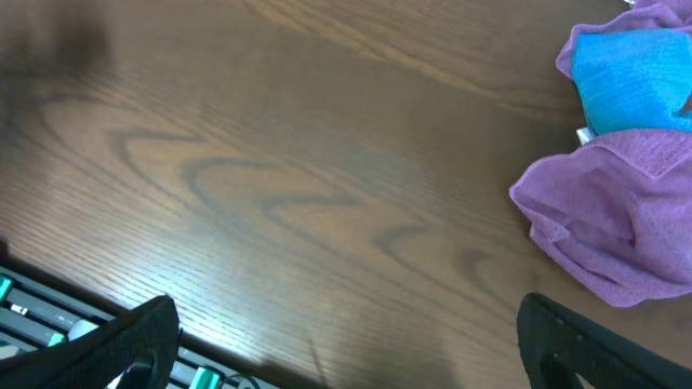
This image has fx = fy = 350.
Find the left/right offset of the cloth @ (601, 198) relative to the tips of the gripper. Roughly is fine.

0.28 m to the right.

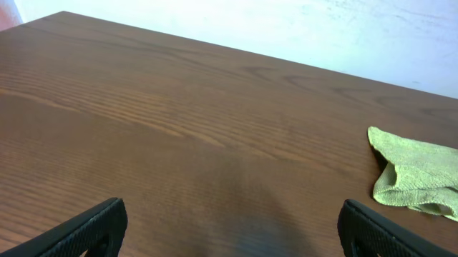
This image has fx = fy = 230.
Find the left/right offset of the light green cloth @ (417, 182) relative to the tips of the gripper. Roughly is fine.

0.26 m to the right.

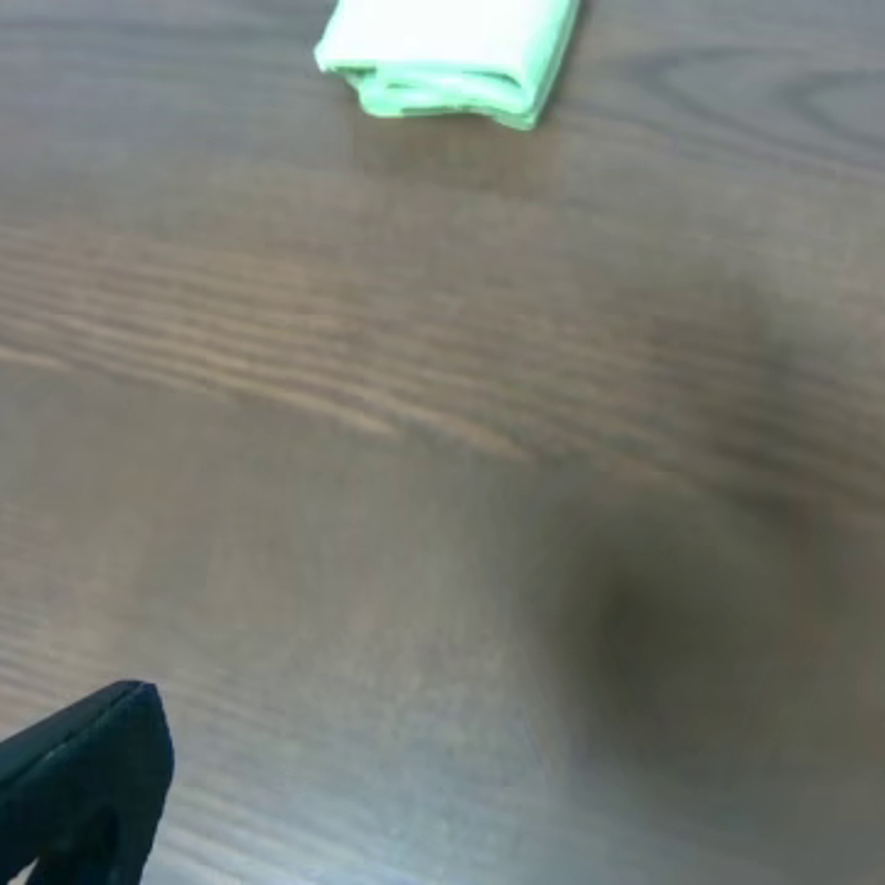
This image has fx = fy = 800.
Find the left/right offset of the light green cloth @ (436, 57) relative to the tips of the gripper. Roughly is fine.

0.05 m to the left.

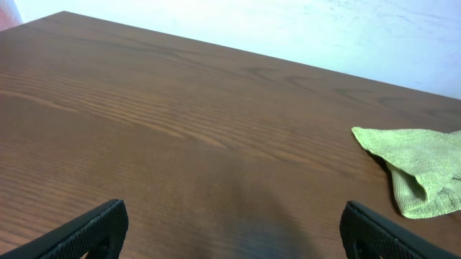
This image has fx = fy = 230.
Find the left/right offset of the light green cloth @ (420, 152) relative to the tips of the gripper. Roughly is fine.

0.31 m to the right.

